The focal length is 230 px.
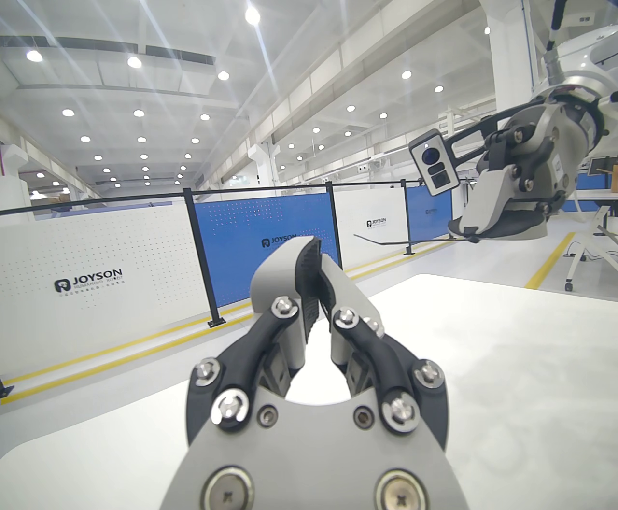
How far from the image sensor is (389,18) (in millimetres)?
3344

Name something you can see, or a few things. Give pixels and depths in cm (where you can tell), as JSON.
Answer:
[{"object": "zip tie", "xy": [386, 243]}, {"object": "desk", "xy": [507, 362], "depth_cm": 32.6}]

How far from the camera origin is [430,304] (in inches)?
21.66

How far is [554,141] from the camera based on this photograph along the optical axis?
151 mm

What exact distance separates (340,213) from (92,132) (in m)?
5.554

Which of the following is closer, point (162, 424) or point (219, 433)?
point (219, 433)

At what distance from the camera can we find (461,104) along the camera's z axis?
428.5cm

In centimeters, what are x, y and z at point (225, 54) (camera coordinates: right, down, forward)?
(-148.9, -333.8, 366.2)

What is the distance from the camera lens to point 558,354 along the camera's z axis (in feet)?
1.028

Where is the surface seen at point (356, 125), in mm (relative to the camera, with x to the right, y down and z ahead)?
(995, -3091, 5448)

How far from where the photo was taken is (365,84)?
4.594m

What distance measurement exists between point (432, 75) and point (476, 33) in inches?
36.16

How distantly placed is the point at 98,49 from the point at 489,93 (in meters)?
6.406

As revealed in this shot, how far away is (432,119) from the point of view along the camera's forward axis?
4.697 metres

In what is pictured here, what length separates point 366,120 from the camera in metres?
5.297

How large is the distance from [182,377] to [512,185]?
5.451 ft

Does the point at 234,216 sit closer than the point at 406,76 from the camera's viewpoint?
Yes

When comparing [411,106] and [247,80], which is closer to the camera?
[247,80]
